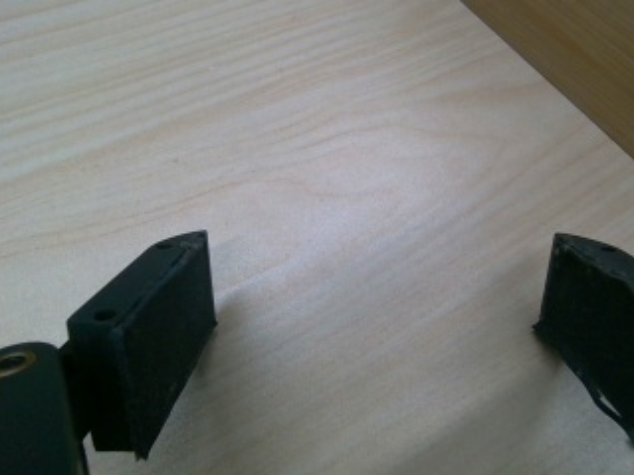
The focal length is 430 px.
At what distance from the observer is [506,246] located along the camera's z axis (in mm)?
108

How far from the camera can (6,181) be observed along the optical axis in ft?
0.417

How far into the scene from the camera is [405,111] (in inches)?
5.18

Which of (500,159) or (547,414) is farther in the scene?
(500,159)

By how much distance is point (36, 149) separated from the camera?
133 mm

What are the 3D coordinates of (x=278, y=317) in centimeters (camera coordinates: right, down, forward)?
(-0.9, 1.9, 10.3)

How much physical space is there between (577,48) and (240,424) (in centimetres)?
13.5

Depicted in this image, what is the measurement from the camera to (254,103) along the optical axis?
13.7 centimetres

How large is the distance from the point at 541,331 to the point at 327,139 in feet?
0.254

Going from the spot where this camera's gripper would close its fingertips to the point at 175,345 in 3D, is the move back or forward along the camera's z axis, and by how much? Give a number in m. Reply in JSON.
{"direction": "back", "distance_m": 0.037}

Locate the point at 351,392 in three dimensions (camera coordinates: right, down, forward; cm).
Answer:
(0.8, 3.4, 9.4)

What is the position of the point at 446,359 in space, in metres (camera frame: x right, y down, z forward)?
(0.029, 0.028, 0.096)

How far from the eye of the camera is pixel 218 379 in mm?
97

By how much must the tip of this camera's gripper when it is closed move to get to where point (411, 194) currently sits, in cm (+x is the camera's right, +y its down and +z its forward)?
(0.9, -1.9, 0.4)

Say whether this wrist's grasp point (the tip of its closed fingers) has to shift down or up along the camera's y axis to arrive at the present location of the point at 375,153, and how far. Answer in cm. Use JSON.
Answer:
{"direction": "up", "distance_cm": 3.2}

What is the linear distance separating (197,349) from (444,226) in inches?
2.65

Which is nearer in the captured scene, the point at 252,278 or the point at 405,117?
the point at 252,278

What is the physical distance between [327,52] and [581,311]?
11.4 cm

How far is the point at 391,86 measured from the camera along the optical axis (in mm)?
137

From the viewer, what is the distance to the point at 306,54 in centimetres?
14.6

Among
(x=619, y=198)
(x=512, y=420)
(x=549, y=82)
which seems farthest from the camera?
(x=549, y=82)

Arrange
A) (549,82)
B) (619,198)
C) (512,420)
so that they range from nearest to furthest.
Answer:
(512,420) < (619,198) < (549,82)

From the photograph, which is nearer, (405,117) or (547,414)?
(547,414)

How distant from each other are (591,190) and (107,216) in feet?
0.435

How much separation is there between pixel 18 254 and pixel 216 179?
0.054 meters

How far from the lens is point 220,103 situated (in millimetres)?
138

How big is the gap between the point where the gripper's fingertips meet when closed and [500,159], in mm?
48
